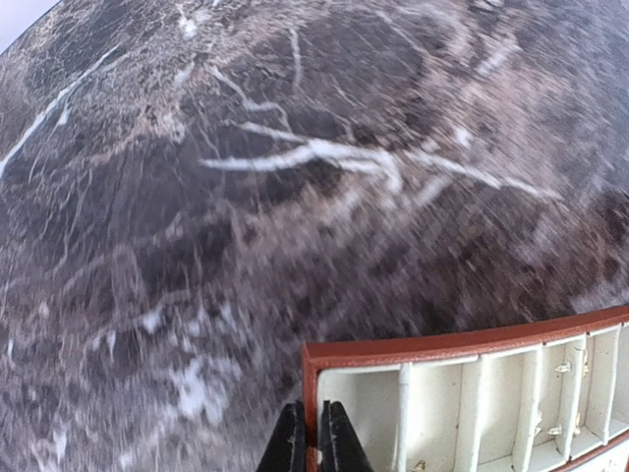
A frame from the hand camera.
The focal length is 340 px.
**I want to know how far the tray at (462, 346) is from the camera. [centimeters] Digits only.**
9

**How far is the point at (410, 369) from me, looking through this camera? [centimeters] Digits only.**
8

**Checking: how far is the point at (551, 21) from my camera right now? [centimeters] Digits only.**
15

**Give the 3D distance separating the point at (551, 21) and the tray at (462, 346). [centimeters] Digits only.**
22

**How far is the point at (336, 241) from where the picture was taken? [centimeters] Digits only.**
13

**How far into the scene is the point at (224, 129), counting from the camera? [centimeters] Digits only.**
13

